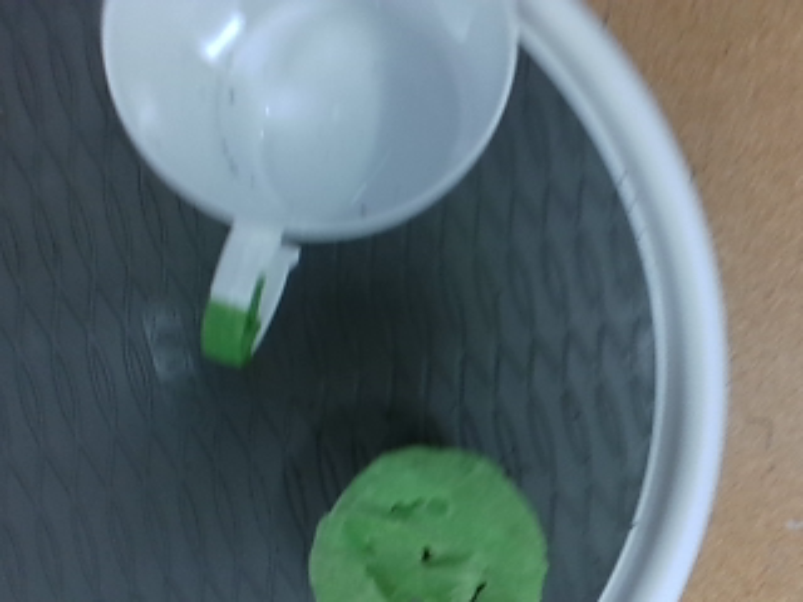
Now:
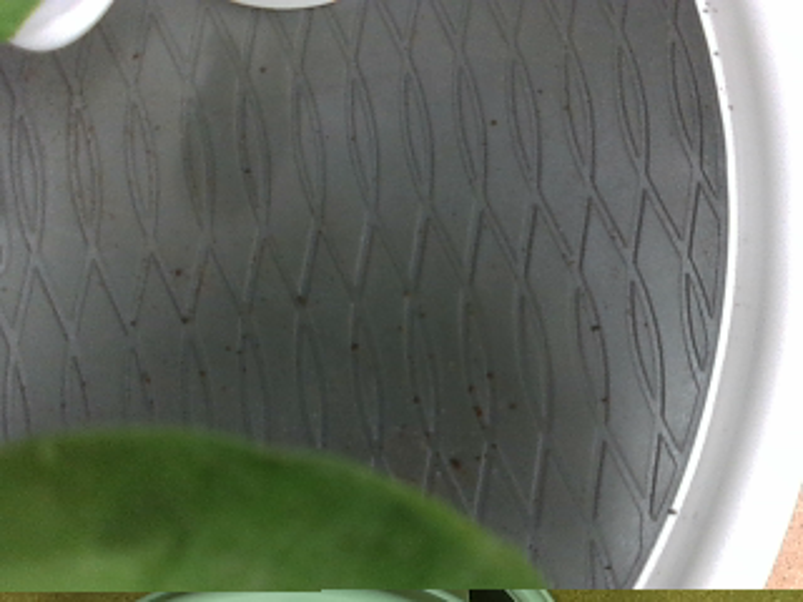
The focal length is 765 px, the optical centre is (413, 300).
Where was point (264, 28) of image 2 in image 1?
[347, 246]
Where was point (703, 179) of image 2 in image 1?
[638, 317]
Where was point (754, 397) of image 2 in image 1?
[675, 459]
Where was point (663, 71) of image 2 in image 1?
[608, 248]
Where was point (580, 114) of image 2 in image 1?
[555, 281]
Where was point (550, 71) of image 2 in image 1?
[534, 255]
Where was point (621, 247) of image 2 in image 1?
[587, 365]
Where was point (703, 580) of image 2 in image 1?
[649, 572]
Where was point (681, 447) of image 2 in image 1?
[633, 489]
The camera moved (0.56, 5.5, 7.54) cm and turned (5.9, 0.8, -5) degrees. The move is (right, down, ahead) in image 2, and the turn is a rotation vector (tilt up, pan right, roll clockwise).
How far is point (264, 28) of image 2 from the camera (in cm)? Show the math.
Same point in image 1: (347, 246)
Lens distortion: small
Without the rotation = (347, 246) rotated by (-5.9, -0.8, 5) degrees = (338, 319)
Parallax in y = 319 - 28 = 291 px
Pixels from centre = 319 - 300 = 19 px
Depth = (focal length · move down - pixels from centre · move ahead) / parallax = (765 · 5.5 - 19 · 7.54) / 291 = (4207.5 - 143.26) / 291 = 4064.24 / 291 = 14.0 cm
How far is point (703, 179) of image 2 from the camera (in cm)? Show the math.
Same point in image 1: (638, 317)
Lens distortion: small
Without the rotation = (638, 317) rotated by (-5.9, -0.8, 5) degrees = (623, 415)
Parallax in y = 415 - 179 = 236 px
Pixels from centre = 415 - 300 = 115 px
Depth = (focal length · move down - pixels from centre · move ahead) / parallax = (765 · 5.5 - 115 · 7.54) / 236 = (4207.5 - 867.1) / 236 = 3340.4 / 236 = 14.2 cm
